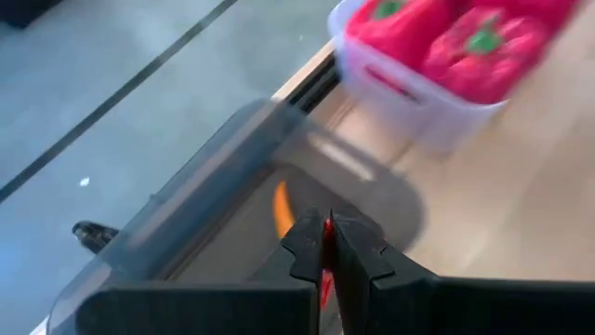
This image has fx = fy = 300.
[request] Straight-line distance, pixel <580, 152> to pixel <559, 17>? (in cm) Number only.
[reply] 10.5
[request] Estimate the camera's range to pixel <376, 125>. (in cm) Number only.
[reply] 27.4
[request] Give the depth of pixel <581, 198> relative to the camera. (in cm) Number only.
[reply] 22.3
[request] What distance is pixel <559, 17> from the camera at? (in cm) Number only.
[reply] 21.3
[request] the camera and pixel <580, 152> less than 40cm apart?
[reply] Yes
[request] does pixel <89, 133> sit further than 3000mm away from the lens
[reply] No
